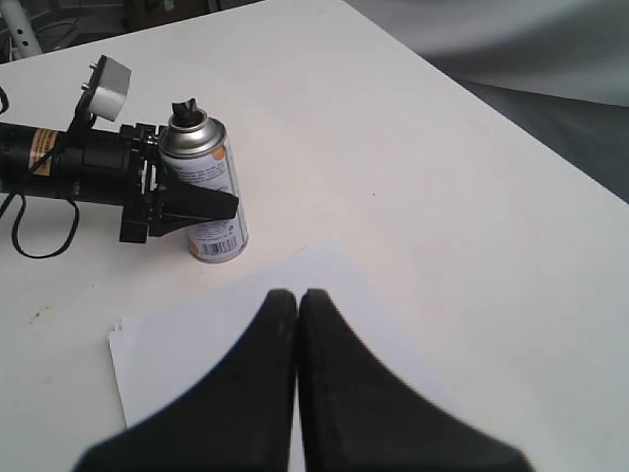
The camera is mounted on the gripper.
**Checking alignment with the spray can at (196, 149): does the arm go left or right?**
Left

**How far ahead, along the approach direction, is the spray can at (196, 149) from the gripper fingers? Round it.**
12 in

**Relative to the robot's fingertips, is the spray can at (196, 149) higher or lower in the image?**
Higher

